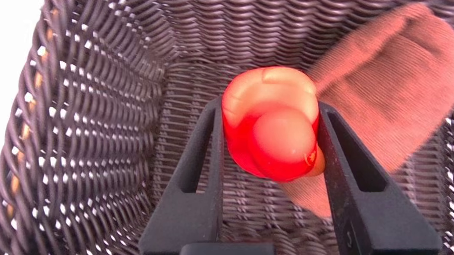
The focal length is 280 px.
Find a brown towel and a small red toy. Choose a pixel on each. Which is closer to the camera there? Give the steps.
Brown towel: pixel (390, 76), depth ≈ 15.6 cm
Small red toy: pixel (270, 100), depth ≈ 10.2 cm
Compare the depths: 10.2 < 15.6
Answer: small red toy
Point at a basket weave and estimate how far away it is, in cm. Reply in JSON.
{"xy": [154, 27], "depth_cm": 19.4}
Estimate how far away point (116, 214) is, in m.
0.177
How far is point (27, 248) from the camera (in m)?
0.118
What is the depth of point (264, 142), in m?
0.090
